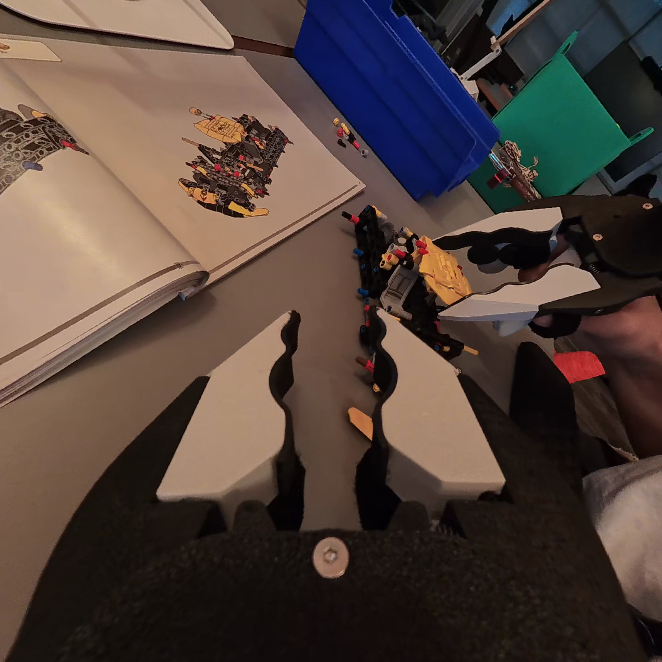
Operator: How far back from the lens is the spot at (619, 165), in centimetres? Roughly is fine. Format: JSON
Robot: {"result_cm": 496}
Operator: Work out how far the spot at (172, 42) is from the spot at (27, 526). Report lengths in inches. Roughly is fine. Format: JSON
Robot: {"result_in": 15}
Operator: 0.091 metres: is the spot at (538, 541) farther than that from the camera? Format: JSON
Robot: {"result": false}
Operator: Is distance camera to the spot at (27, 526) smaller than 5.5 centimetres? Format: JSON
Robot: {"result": false}
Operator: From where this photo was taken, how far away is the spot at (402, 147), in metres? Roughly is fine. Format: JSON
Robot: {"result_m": 0.42}
